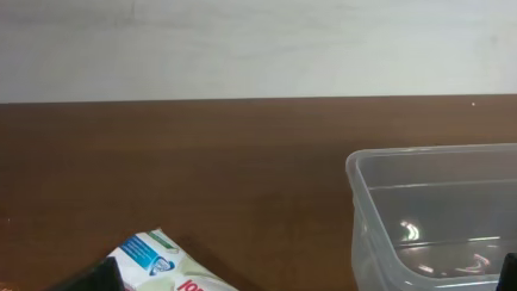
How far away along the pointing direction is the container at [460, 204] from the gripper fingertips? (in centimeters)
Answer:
20cm
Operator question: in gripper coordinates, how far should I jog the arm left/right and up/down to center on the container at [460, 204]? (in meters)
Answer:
right 0.12m, down 0.12m
